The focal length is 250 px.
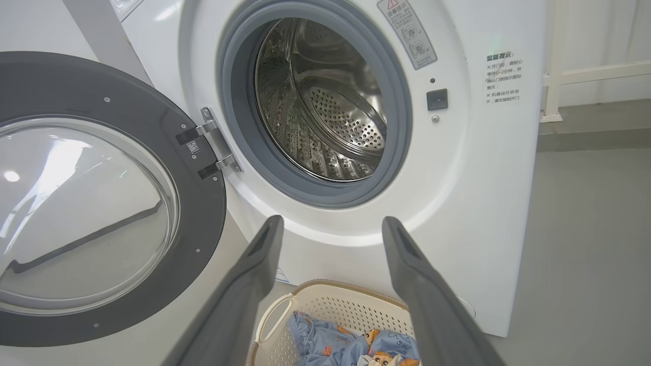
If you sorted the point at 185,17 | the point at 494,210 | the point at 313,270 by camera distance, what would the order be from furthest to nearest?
the point at 313,270 > the point at 185,17 > the point at 494,210

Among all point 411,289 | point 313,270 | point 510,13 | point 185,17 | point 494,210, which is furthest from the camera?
point 313,270

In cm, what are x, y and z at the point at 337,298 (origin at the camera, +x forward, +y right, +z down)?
(54.5, 2.9, 20.8)

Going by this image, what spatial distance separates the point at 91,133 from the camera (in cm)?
36.6

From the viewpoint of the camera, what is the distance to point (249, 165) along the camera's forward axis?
51.6 centimetres

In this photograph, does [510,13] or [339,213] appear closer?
[510,13]

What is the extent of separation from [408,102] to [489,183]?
0.451 feet

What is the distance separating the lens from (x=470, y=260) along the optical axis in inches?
14.79

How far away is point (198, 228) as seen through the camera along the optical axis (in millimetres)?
495

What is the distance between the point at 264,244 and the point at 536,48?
0.283 metres

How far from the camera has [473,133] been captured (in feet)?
0.898

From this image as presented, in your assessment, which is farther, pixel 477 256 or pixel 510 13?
pixel 477 256

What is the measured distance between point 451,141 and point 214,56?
1.245 feet

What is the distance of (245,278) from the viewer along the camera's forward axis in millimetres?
76

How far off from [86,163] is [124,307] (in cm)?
26.4

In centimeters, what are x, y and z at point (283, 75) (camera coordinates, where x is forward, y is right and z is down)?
(70.5, -11.4, -36.0)

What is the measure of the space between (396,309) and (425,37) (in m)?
0.417

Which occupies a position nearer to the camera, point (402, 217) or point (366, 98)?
point (402, 217)

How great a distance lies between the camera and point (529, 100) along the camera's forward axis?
233 millimetres

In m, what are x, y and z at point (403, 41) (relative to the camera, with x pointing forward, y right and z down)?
(0.269, 0.086, -0.176)

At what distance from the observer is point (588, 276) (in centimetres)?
50.6

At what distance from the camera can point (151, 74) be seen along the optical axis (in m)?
0.461

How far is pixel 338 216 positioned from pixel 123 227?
375 mm
